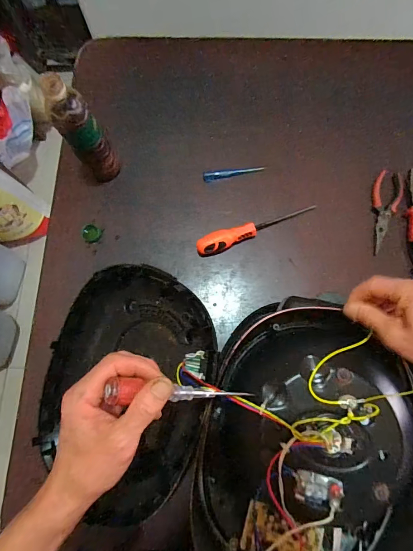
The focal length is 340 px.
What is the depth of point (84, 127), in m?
0.527
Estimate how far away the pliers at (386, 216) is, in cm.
60.7
